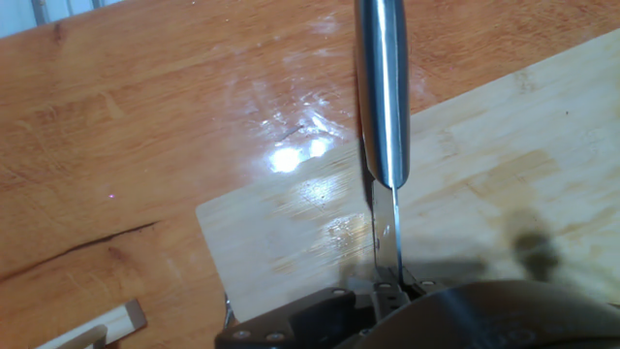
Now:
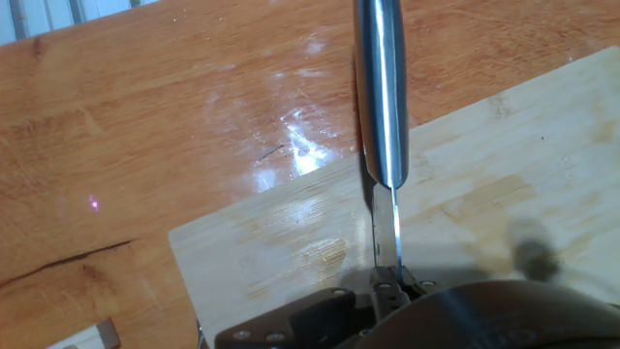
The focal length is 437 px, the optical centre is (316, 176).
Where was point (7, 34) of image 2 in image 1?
[27, 20]
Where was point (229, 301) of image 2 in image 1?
[254, 280]
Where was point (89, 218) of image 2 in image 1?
[114, 201]
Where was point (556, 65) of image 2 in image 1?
[577, 40]
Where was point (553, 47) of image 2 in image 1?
[574, 22]
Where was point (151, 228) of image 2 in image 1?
[175, 209]
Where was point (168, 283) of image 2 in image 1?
[193, 263]
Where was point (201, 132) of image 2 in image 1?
[222, 114]
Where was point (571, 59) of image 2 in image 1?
[591, 36]
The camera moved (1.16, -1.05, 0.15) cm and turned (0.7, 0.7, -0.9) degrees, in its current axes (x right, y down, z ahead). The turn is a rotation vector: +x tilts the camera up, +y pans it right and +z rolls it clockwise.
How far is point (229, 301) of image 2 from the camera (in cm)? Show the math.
Same point in image 1: (254, 280)
Lens distortion: small
Without the rotation = (254, 280) rotated by (-0.7, -0.7, 0.9) degrees = (247, 285)
Disparity in x = 247 - 229 = 18 px
Pixels from centre = 247 - 316 = -69 px
Depth = (focal length * move right - pixels from centre * move ahead) / disparity = (437 * 1.16 - (-69) * 0.15) / 18 = (506.92 - (-10.35)) / 18 = 517.27 / 18 = 28.7 cm
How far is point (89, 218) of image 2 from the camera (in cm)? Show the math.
Same point in image 1: (114, 201)
Lens distortion: small
Without the rotation = (114, 201) rotated by (-0.7, -0.7, 0.9) degrees = (107, 203)
Disparity in x = 107 - 89 = 18 px
Pixels from centre = 107 - 316 = -209 px
Depth = (focal length * move right - pixels from centre * move ahead) / disparity = (437 * 1.16 - (-209) * 0.15) / 18 = (506.92 - (-31.35)) / 18 = 538.27 / 18 = 29.9 cm
